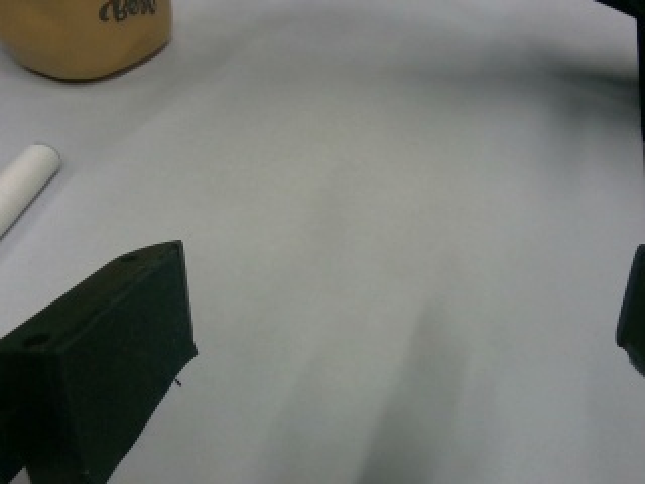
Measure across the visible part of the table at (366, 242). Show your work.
Actual size ≈ 28.0 cm
Opposite edges: (3, 242), (643, 242)
Apparent size = 643 - 3 = 640 px
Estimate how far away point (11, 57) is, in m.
0.214
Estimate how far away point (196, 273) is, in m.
0.162
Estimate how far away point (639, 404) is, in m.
0.165
